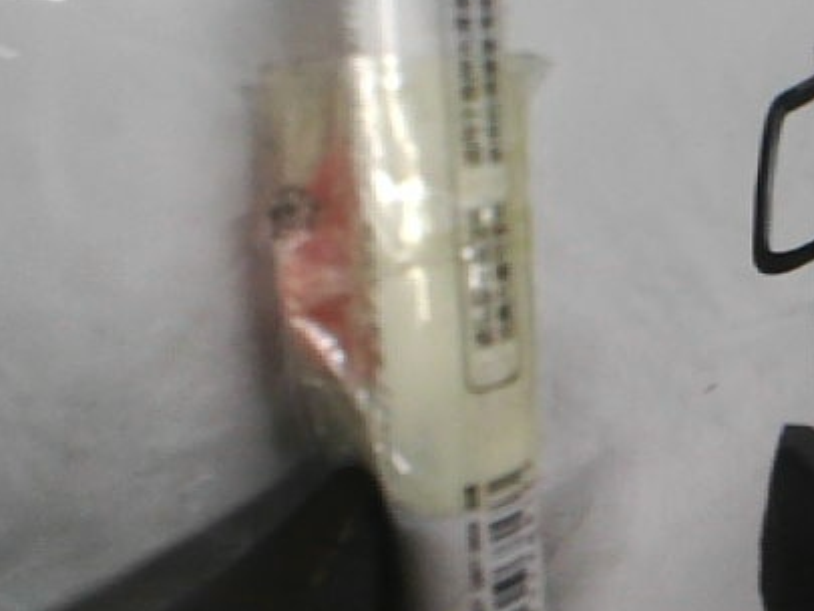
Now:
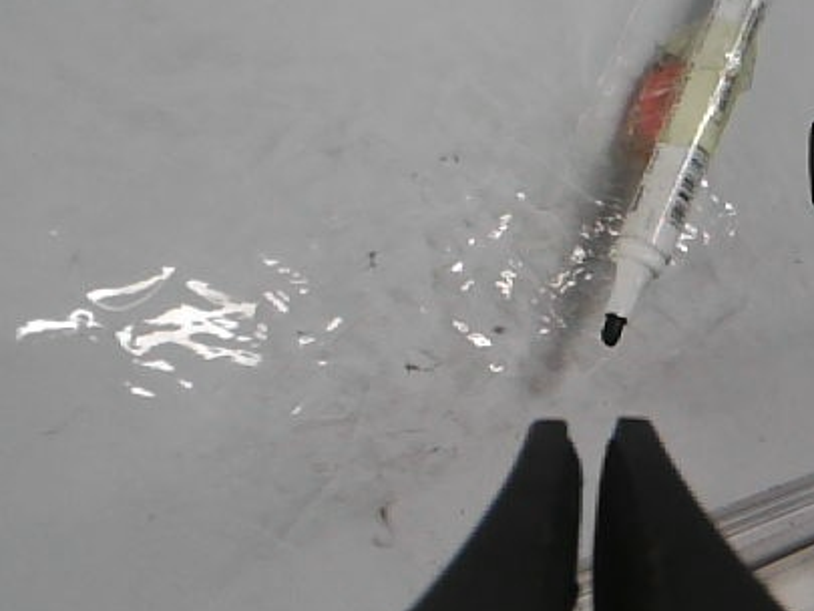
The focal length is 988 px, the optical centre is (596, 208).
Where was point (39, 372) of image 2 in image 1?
out of view
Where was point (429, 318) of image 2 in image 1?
out of view
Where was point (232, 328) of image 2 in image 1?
out of view
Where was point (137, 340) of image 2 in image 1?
out of view
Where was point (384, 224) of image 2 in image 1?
out of view
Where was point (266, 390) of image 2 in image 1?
out of view
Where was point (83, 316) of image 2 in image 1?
out of view
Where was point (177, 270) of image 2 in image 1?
out of view
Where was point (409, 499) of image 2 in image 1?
out of view
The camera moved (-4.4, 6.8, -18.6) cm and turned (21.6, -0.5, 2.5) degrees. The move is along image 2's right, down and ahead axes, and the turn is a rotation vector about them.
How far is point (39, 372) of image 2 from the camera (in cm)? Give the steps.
In image 1: out of view, so can't triangulate
Depth ≈ 18.3 cm
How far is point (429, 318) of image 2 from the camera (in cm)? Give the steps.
In image 1: out of view, so can't triangulate
Depth ≈ 23.5 cm
